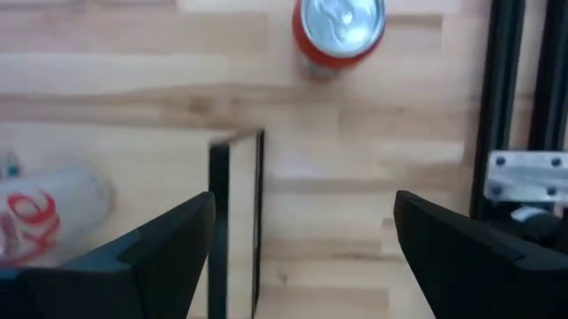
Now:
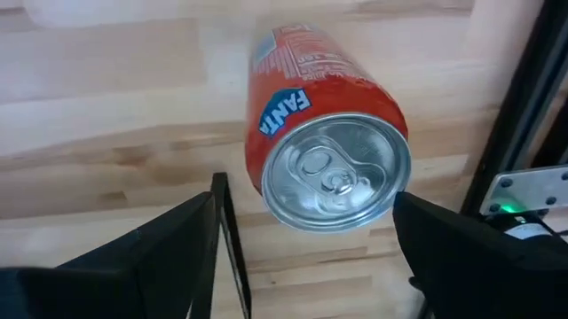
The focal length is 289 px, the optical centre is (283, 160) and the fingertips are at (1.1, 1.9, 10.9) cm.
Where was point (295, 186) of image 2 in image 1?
[320, 20]
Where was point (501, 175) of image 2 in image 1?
[494, 153]
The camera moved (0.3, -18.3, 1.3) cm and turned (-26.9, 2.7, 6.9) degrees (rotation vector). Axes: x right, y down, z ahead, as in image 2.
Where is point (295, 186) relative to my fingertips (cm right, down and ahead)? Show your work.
Same point in image 1: (320, 20)
Lens distortion: small
With the camera's turn undone = (320, 20) rotated by (26.9, -2.7, -6.9) degrees = (284, -223)
Parallax in y = -223 - 186 = -409 px
Pixels from centre = -223 - 160 = -383 px
Depth = (focal length * move down - pixels from centre * move ahead) / parallax = (289 * (-18.3) - (-383) * 1.3) / (-409) = (-5288.7 - (-497.9)) / (-409) = -4790.8 / (-409) = 11.7 cm
Right of the camera = (x - centre x) * depth / focal length = (295 - 283) * 11.7 / 289 = 0.5 cm
Down from the camera = (y - centre y) * depth / focal length = (186 - 160) * 11.7 / 289 = 1.1 cm
From the fingertips = (right, down, depth) - fingertips = (0.5, 1.1, 11.7) - (1.1, 1.9, 10.9) = (-0.6, -0.8, 0.8) cm
Between the fingers? maybe
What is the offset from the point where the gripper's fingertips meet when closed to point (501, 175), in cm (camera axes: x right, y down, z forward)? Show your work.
Same point in image 1: (494, 153)
Lens distortion: small
With the camera's turn undone = (494, 153) rotated by (26.9, -2.7, -6.9) degrees = (493, -22)
Parallax in y = -22 - 175 = -197 px
Pixels from centre = -22 - 160 = -182 px
Depth = (focal length * move down - pixels from centre * move ahead) / parallax = (289 * (-18.3) - (-182) * 1.3) / (-197) = (-5288.7 - (-236.6)) / (-197) = -5052.1 / (-197) = 25.6 cm
Right of the camera ≈ 19.6 cm
Down from the camera ≈ 1.4 cm
From the fingertips = (right, down, depth) - fingertips = (19.6, 1.4, 25.6) - (1.1, 1.9, 10.9) = (18.5, -0.5, 14.7) cm
Between the fingers? no
